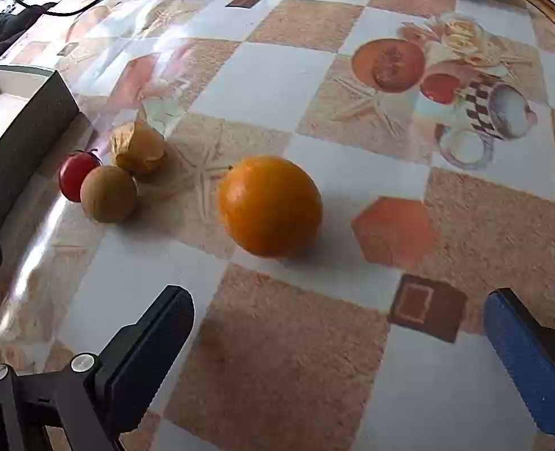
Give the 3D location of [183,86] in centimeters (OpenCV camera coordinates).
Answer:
(-5.8, -8.0, 19.0)

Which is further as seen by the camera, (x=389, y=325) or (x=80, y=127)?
(x=80, y=127)

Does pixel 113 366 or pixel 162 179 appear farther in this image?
pixel 162 179

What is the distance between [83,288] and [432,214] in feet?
0.503

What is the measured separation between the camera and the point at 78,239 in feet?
0.497

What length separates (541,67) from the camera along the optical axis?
156 millimetres

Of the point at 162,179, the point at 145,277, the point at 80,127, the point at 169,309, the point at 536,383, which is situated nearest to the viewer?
the point at 536,383

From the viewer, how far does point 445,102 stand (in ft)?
0.500

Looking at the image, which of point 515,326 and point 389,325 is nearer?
point 515,326

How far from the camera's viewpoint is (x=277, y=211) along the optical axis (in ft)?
0.356

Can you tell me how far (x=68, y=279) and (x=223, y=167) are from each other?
0.302 feet

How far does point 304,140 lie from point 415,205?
0.191ft

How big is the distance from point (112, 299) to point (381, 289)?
108 millimetres

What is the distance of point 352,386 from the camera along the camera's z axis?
10.5 centimetres

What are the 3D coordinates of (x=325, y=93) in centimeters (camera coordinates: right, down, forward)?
(2.3, -6.7, 16.8)

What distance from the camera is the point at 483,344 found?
0.333 feet

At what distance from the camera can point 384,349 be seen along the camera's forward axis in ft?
0.357

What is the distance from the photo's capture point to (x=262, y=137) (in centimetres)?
16.0

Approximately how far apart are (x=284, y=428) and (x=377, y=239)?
0.076 metres

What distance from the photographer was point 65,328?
131 millimetres

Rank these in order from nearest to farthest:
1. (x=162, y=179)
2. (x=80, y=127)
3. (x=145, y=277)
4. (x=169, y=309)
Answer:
(x=169, y=309)
(x=145, y=277)
(x=162, y=179)
(x=80, y=127)

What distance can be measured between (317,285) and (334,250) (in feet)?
0.050

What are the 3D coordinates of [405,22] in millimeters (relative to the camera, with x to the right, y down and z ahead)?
(81, -134, 191)
